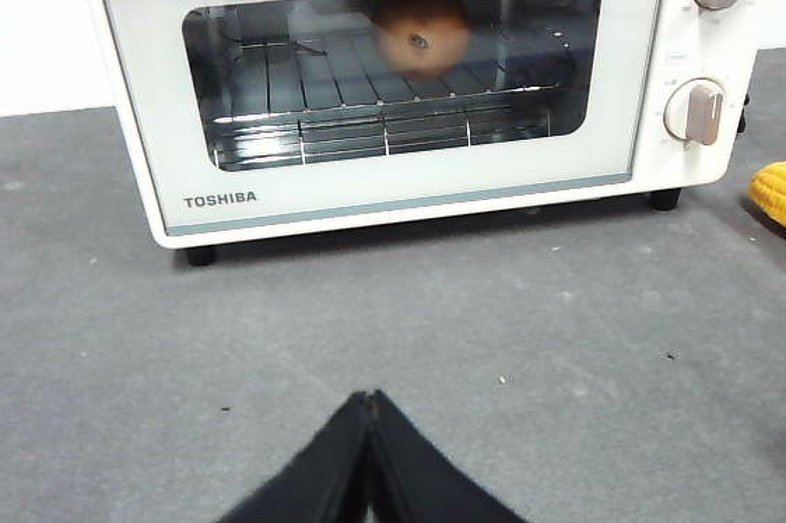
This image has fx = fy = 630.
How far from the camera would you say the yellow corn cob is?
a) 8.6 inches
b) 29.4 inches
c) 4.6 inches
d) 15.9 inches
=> d
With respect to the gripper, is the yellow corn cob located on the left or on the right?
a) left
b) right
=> b
